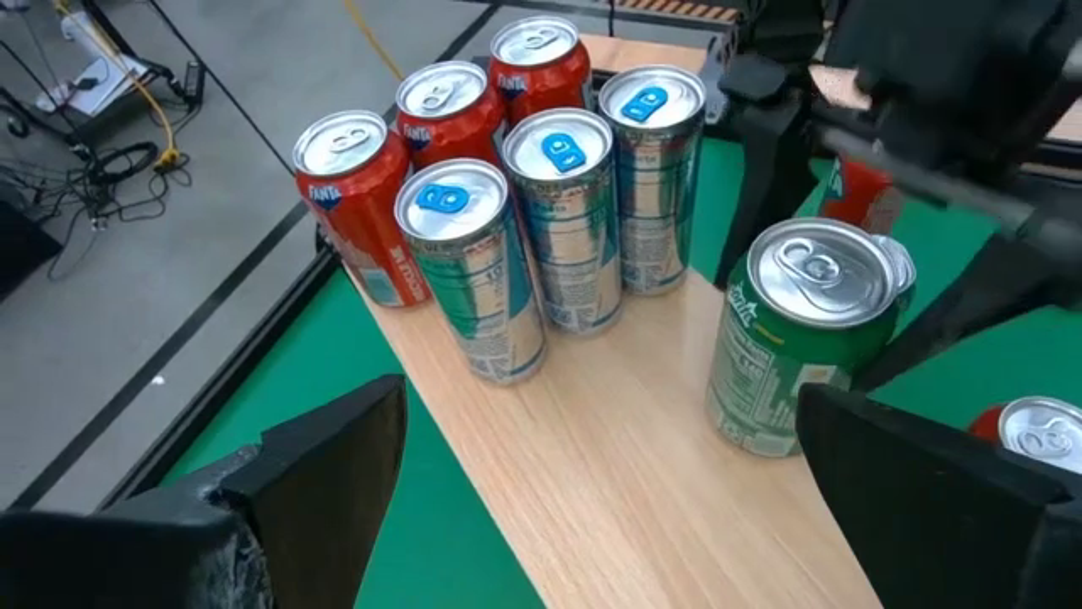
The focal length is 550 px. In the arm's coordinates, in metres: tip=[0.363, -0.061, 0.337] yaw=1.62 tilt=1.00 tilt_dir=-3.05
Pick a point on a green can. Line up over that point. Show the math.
Green can: pixel (808, 318)
Where the gripper would land: (598, 589)
Error right in the image ≈ 0.081 m
Error up in the image ≈ 0.067 m
Image right, in the arm's axes = (cos(yaw), sin(yaw)) = (cos(1.62), sin(1.62)) = (-0.049, 0.999)
Image up, in the arm's axes = (-sin(yaw), cos(yaw)) = (-0.999, -0.049)
Move = error right * image right + error up * image up = 0.081 * (-0.049, 0.999) + 0.067 * (-0.999, -0.049) = (-0.071, 0.078) m
New position = tip + move = (0.363, -0.061) + (-0.071, 0.078) = (0.292, 0.017) m
Length of the move = sqrt((-0.071)^2 + 0.078^2) = 0.105 m
Lined up already (within 0.02 m)? 0.105 >= 0.02, so no
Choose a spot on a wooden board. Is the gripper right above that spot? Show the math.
Wooden board: pixel (655, 521)
Where the gripper would land: (598, 589)
Error right in the image ≈ 0.032 m
Error up in the image ≈ 0.031 m
Image right, in the arm's axes = (cos(yaw), sin(yaw)) = (cos(1.62), sin(1.62)) = (-0.049, 0.999)
Image up, in the arm's axes = (-sin(yaw), cos(yaw)) = (-0.999, -0.049)
Move = error right * image right + error up * image up = 0.032 * (-0.049, 0.999) + 0.031 * (-0.999, -0.049) = (-0.033, 0.030) m
New position = tip + move = (0.363, -0.061) + (-0.033, 0.030) = (0.330, -0.031) m
Length of the move = sqrt((-0.033)^2 + 0.030^2) = 0.045 m
Lined up (within 0.02 m)? 0.045 >= 0.02, so no
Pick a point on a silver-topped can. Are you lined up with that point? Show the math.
Silver-topped can: pixel (651, 98)
Where the gripper would land: (598, 589)
Error right in the image ≈ 0.039 m
Error up in the image ≈ 0.192 m
Image right, in the arm's axes = (cos(yaw), sin(yaw)) = (cos(1.62), sin(1.62)) = (-0.049, 0.999)
Image up, in the arm's axes = (-sin(yaw), cos(yaw)) = (-0.999, -0.049)
Move = error right * image right + error up * image up = 0.039 * (-0.049, 0.999) + 0.192 * (-0.999, -0.049) = (-0.194, 0.030) m
New position = tip + move = (0.363, -0.061) + (-0.194, 0.030) = (0.169, -0.031) m
Length of the move = sqrt((-0.194)^2 + 0.030^2) = 0.196 m
Lined up (within 0.02 m)? 0.196 >= 0.02, so no
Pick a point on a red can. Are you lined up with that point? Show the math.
Red can: pixel (350, 154)
Where the gripper would land: (598, 589)
Error right in the image ≈ -0.122 m
Error up in the image ≈ 0.195 m
Image right, in the arm's axes = (cos(yaw), sin(yaw)) = (cos(1.62), sin(1.62)) = (-0.049, 0.999)
Image up, in the arm's axes = (-sin(yaw), cos(yaw)) = (-0.999, -0.049)
Move = error right * image right + error up * image up = -0.122 * (-0.049, 0.999) + 0.195 * (-0.999, -0.049) = (-0.189, -0.131) m
New position = tip + move = (0.363, -0.061) + (-0.189, -0.131) = (0.174, -0.192) m
Length of the move = sqrt((-0.189)^2 + (-0.131)^2) = 0.230 m
Lined up (within 0.02 m)? 0.230 >= 0.02, so no
